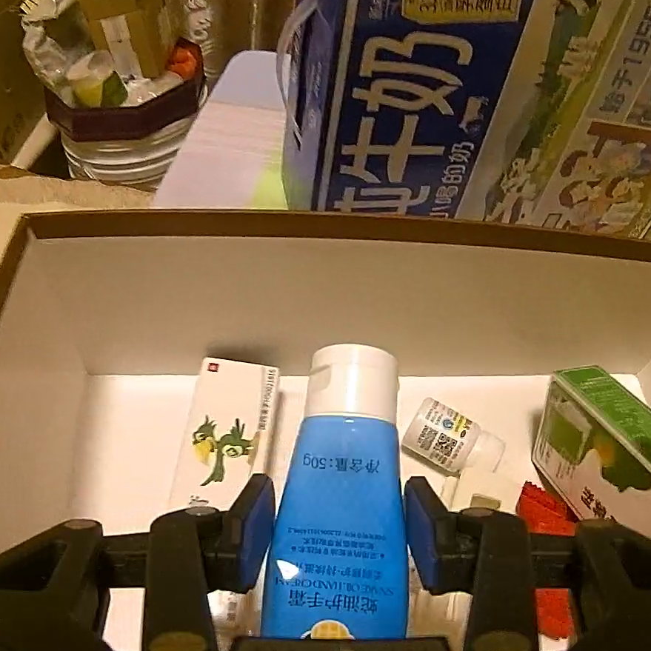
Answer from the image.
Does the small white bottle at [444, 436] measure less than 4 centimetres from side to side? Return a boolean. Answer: true
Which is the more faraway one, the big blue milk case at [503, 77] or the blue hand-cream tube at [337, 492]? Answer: big blue milk case
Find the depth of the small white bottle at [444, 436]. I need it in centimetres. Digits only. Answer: 25.8
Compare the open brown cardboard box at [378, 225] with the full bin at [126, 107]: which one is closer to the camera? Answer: open brown cardboard box
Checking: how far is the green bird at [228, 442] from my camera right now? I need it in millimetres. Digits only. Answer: 241
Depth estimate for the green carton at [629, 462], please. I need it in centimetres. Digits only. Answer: 20.2
